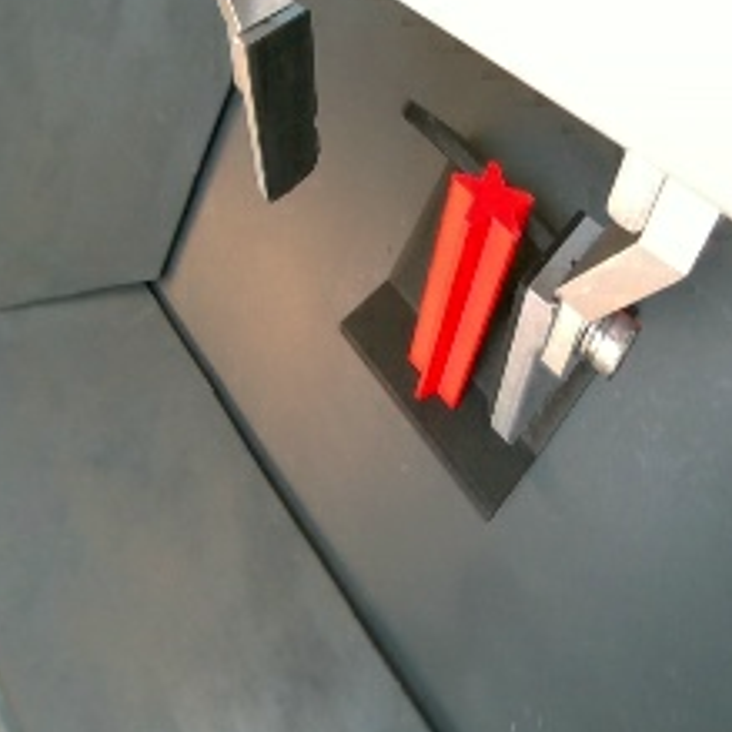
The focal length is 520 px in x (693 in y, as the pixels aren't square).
How far does the fixture @ (x=392, y=322) lie from the point of view of this shot? approx. 31.3 cm
Work out how far the surface at (x=676, y=576) is from the camera's viewpoint. approx. 26.2 cm
Estimate depth: the surface at (x=503, y=606). approx. 31.0 cm
20 cm: is the surface at (x=15, y=472) farther than that from the camera? yes
Answer this for the image: the surface at (x=402, y=355) closer to the camera than the surface at (x=456, y=205)? no
Is the surface at (x=479, y=279) more than 10 cm from where the picture was taken? yes
